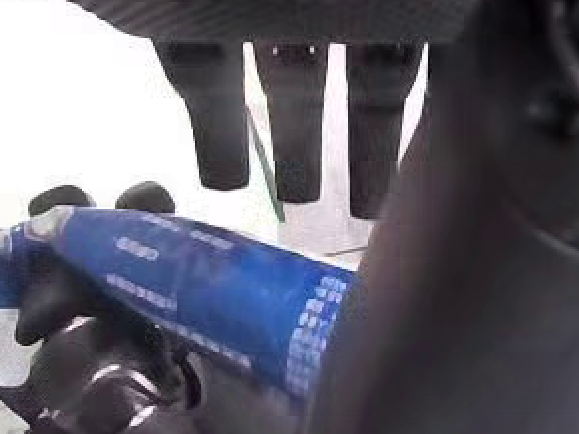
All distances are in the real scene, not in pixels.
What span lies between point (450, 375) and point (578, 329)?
0.01 m

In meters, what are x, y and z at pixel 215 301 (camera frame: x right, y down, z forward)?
(-0.015, 0.018, 0.130)

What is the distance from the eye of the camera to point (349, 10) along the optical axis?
0.250ft

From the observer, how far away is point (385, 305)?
0.226 ft

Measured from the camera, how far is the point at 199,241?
0.14 metres

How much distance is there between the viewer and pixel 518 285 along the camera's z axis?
5.6cm

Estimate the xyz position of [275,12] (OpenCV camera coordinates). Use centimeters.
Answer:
(-0.2, -2.6, 7.7)

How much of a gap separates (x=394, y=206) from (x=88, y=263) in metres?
0.11

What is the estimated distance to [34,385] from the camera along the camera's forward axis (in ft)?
0.54

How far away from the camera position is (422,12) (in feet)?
0.25

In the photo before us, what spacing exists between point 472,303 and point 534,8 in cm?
2.9

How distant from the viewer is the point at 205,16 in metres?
0.08

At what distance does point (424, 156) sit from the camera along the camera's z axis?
2.51 inches

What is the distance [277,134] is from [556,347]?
0.11m

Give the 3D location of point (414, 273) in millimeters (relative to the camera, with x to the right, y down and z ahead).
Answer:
(14, 6, 64)

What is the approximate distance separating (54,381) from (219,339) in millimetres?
53

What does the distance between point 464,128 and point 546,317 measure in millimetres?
20

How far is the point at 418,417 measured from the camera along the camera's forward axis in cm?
6.9
